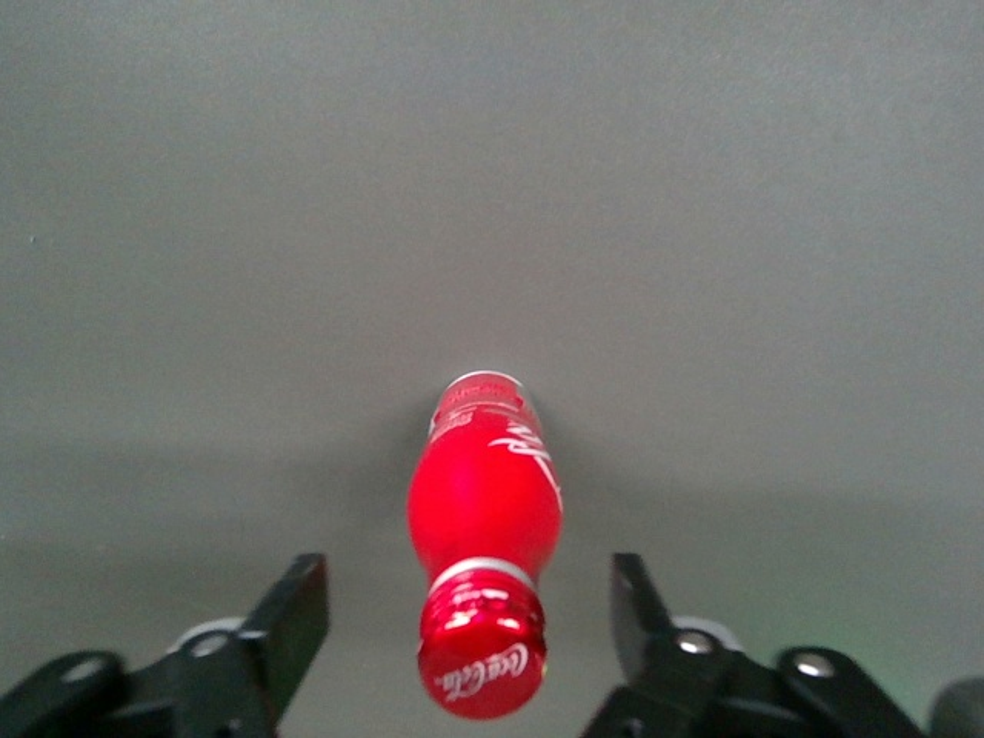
Give the fingertip-relative position of the red cap at x=483, y=646, gripper frame. Measure in mm. 7 millimeters right, then 2 millimeters down, then 30 millimeters back
Give the fingertip-relative position of the bottle at x=483, y=506, gripper frame. Measure in mm. 6 millimeters right, then 16 millimeters up, then 5 millimeters forward
